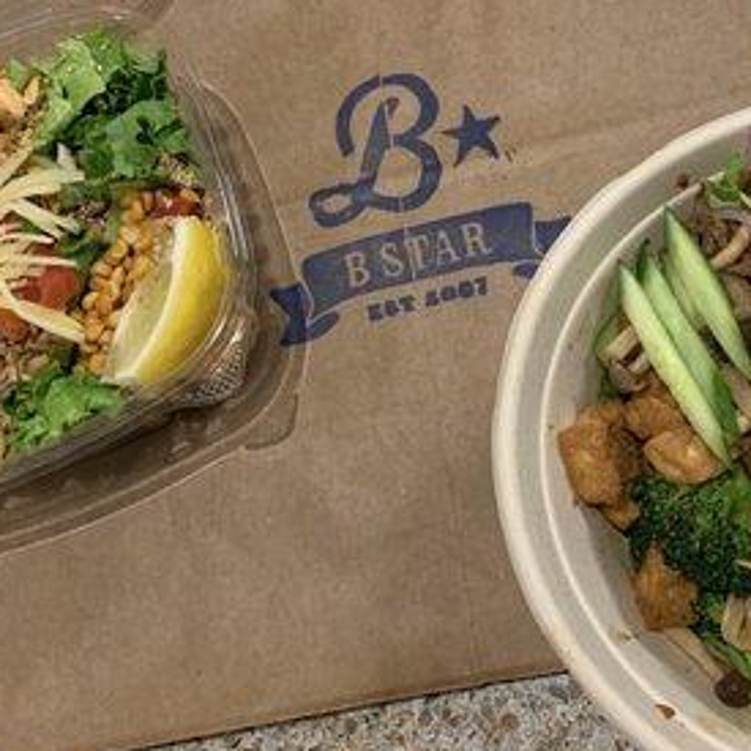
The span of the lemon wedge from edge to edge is 32 mm.
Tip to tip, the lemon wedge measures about 68 mm.
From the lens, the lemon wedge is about 761 mm away.
